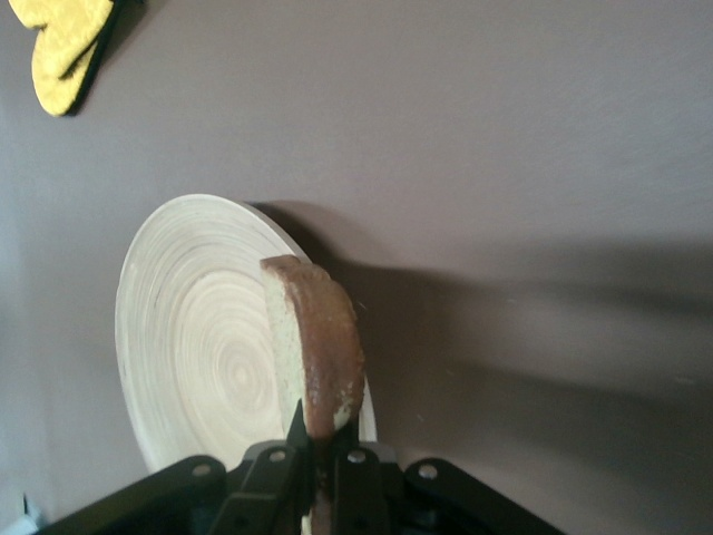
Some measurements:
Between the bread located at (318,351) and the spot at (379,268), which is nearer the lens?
bread located at (318,351)
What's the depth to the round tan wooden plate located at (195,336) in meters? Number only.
0.375
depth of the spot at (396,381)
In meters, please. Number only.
0.274
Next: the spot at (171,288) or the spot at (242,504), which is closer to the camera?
spot at (242,504)
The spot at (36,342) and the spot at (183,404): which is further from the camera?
spot at (36,342)
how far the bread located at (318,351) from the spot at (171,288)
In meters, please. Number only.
0.284
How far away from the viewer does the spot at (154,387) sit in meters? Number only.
0.401
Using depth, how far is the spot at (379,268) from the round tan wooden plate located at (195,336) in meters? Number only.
0.196
